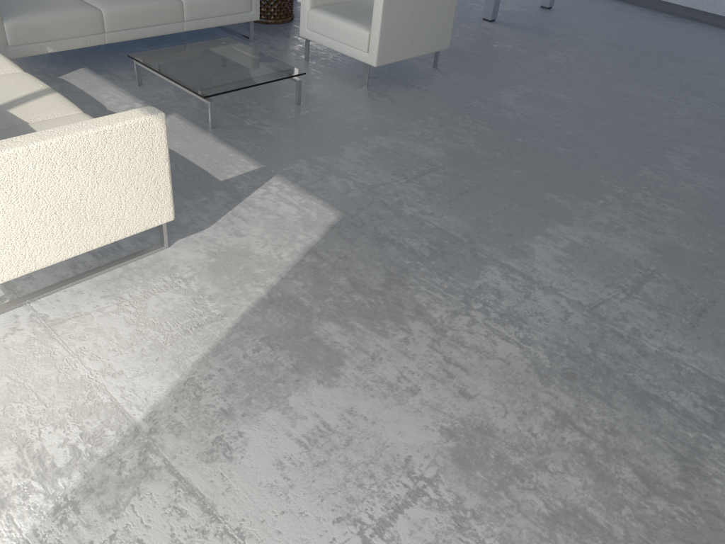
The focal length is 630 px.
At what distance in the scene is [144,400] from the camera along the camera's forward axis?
1897 mm

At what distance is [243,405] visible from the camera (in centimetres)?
192

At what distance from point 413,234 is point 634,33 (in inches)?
184

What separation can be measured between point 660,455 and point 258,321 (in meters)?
1.38

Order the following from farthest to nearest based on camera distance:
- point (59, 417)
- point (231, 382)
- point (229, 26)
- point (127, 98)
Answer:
point (229, 26)
point (127, 98)
point (231, 382)
point (59, 417)

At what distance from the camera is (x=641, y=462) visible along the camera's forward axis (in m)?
1.89

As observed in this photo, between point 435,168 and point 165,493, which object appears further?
point 435,168

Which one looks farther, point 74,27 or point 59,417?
point 74,27

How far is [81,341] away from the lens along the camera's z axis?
207cm

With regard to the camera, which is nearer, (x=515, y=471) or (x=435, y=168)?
(x=515, y=471)

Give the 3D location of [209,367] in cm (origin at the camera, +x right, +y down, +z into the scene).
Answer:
(-49, 31, 203)

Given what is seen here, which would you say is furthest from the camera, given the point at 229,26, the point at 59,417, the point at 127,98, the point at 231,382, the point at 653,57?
the point at 653,57

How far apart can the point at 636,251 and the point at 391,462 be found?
1702 millimetres

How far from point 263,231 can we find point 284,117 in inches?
48.2

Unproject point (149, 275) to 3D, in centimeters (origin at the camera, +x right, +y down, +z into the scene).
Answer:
(-81, 1, 238)

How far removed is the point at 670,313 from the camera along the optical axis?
8.25 feet

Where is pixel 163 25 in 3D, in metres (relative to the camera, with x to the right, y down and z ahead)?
(-1.32, -1.63, 4.16)

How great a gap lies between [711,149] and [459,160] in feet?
5.70

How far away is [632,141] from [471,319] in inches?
88.6

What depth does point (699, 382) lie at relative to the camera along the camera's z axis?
7.23 feet

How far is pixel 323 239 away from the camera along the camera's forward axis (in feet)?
8.83

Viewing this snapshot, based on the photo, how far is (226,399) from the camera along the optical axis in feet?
6.33

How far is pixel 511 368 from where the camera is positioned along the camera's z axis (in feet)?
7.11
